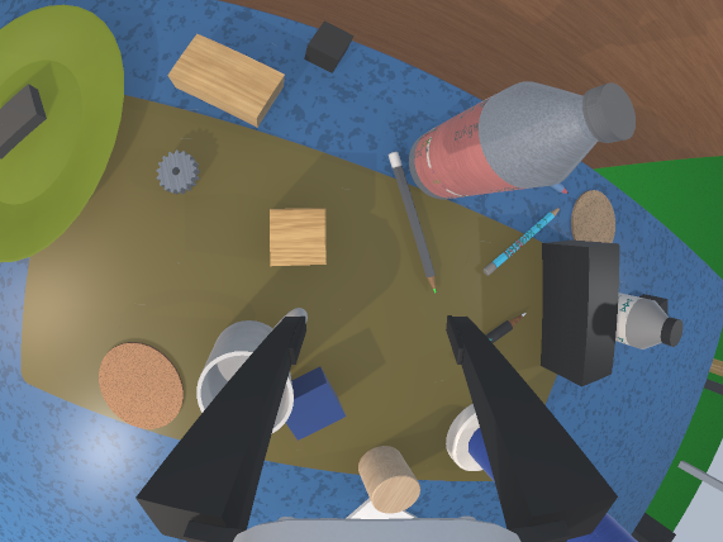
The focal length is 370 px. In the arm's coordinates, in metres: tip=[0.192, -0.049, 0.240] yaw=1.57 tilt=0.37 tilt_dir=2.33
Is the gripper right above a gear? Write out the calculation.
Gear: at (174, 167)
Going straight down, the gripper lands at: (326, 278)
Error right in the image ≈ -0.131 m
Error up in the image ≈ 0.100 m
Image right, in the arm's axes = (cos(yaw), sin(yaw)) = (cos(1.57), sin(1.57)) = (0.001, 1.000)
Image up, in the arm's axes = (-sin(yaw), cos(yaw)) = (-1.000, 0.001)
Move = error right * image right + error up * image up = -0.131 * (0.001, 1.000) + 0.100 * (-1.000, 0.001) = (-0.100, -0.131) m
Goal = tip + move = (0.192, -0.049) + (-0.100, -0.131) = (0.092, -0.180) m
Length of the move = sqrt((-0.100)^2 + (-0.131)^2) = 0.165 m
Lined up (within 0.02 m)? 0.165 >= 0.02, so no
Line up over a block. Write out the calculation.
Block: at (313, 404)
Going straight down, the gripper lands at: (326, 278)
Error right in the image ≈ -0.021 m
Error up in the image ≈ -0.102 m
Image right, in the arm's axes = (cos(yaw), sin(yaw)) = (cos(1.57), sin(1.57)) = (0.001, 1.000)
Image up, in the arm's axes = (-sin(yaw), cos(yaw)) = (-1.000, 0.001)
Move = error right * image right + error up * image up = -0.021 * (0.001, 1.000) + (-0.102) * (-1.000, 0.001) = (0.102, -0.021) m
Goal = tip + move = (0.192, -0.049) + (0.102, -0.021) = (0.294, -0.070) m
Length of the move = sqrt(0.102^2 + (-0.021)^2) = 0.104 m
Lined up before the move (within 0.02 m)? 0.104 >= 0.02, so no
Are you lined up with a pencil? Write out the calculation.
Pencil: at (413, 218)
Going straight down, the gripper lands at: (326, 278)
Error right in the image ≈ 0.079 m
Error up in the image ≈ 0.054 m
Image right, in the arm's axes = (cos(yaw), sin(yaw)) = (cos(1.57), sin(1.57)) = (0.001, 1.000)
Image up, in the arm's axes = (-sin(yaw), cos(yaw)) = (-1.000, 0.001)
Move = error right * image right + error up * image up = 0.079 * (0.001, 1.000) + 0.054 * (-1.000, 0.001) = (-0.054, 0.079) m
Goal = tip + move = (0.192, -0.049) + (-0.054, 0.079) = (0.138, 0.030) m
Length of the move = sqrt((-0.054)^2 + 0.079^2) = 0.096 m
Lined up (within 0.02 m)? 0.096 >= 0.02, so no
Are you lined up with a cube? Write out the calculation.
Cube: at (298, 237)
Going straight down, the gripper lands at: (326, 278)
Error right in the image ≈ -0.028 m
Error up in the image ≈ 0.039 m
Image right, in the arm's axes = (cos(yaw), sin(yaw)) = (cos(1.57), sin(1.57)) = (0.001, 1.000)
Image up, in the arm's axes = (-sin(yaw), cos(yaw)) = (-1.000, 0.001)
Move = error right * image right + error up * image up = -0.028 * (0.001, 1.000) + 0.039 * (-1.000, 0.001) = (-0.039, -0.028) m
Goal = tip + move = (0.192, -0.049) + (-0.039, -0.028) = (0.153, -0.077) m
Length of the move = sqrt((-0.039)^2 + (-0.028)^2) = 0.048 m
Lined up (within 0.02 m)? 0.048 >= 0.02, so no
